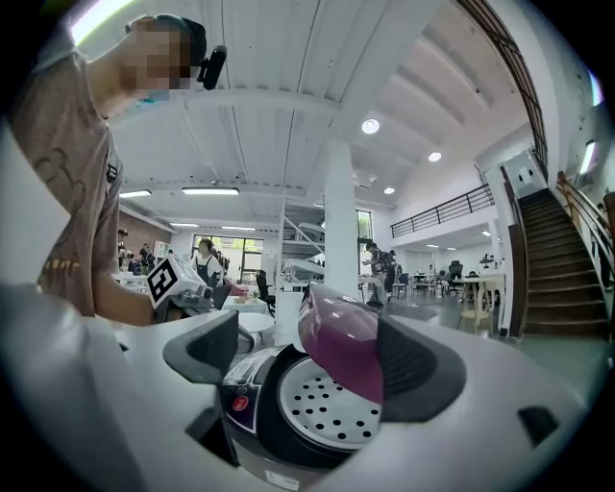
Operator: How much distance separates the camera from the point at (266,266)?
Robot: about 6.066 m
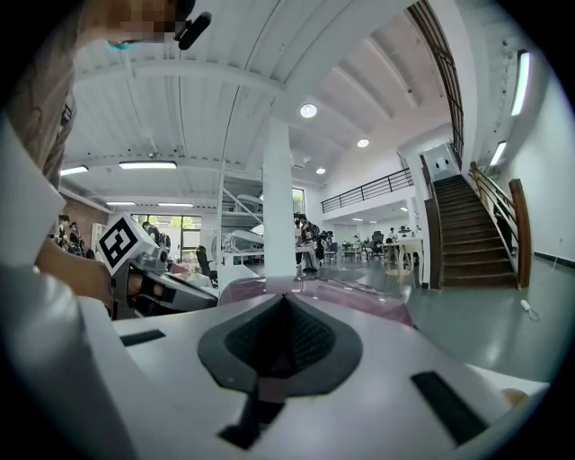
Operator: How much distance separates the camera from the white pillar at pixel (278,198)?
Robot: about 1.351 m
